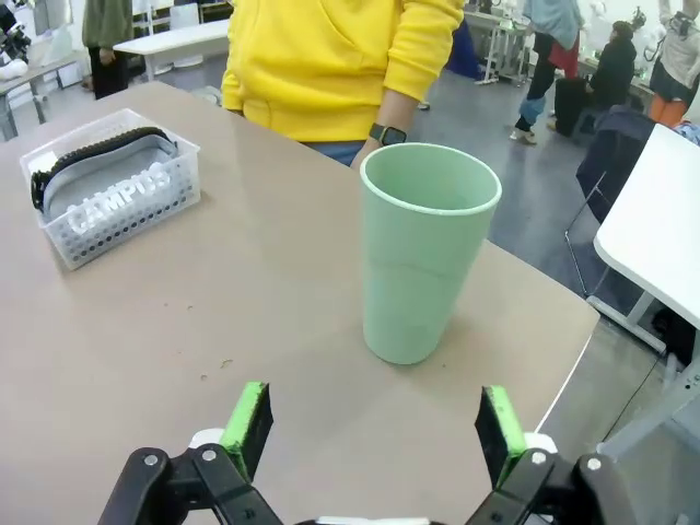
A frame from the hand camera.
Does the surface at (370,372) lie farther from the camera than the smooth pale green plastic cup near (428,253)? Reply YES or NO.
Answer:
YES.
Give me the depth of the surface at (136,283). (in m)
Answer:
0.370
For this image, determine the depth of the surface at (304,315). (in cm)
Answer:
35.2
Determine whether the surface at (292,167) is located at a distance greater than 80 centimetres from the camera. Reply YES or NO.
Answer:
NO.
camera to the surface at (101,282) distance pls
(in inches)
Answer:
14.5
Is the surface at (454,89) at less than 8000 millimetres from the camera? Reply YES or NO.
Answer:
YES.
